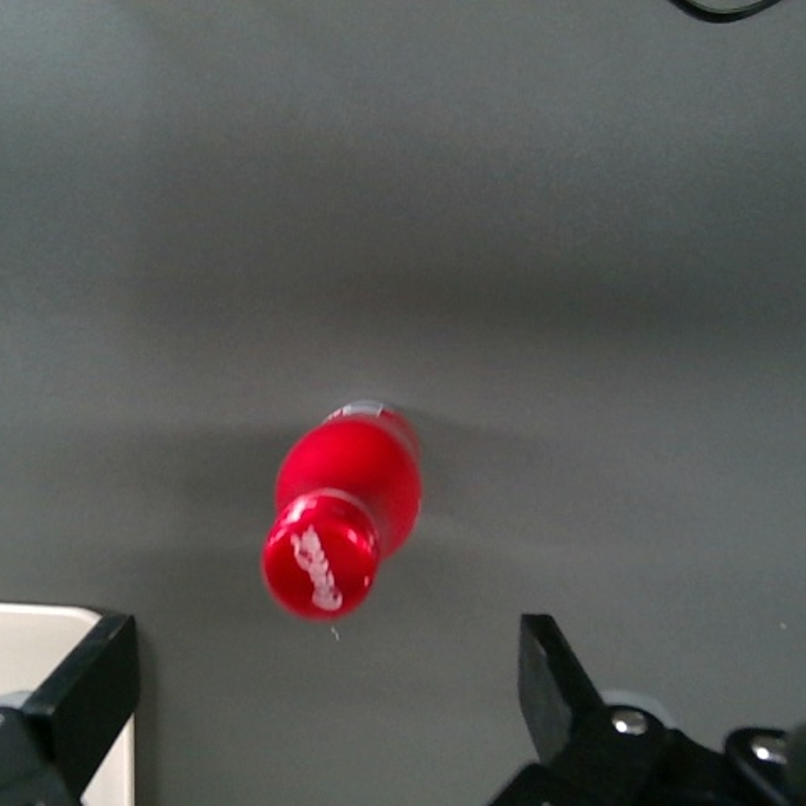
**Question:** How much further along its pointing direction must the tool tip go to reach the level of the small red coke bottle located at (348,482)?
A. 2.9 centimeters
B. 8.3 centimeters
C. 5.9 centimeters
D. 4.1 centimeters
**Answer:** A

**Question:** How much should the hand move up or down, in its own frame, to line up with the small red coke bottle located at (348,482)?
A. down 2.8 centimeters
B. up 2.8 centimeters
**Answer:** B

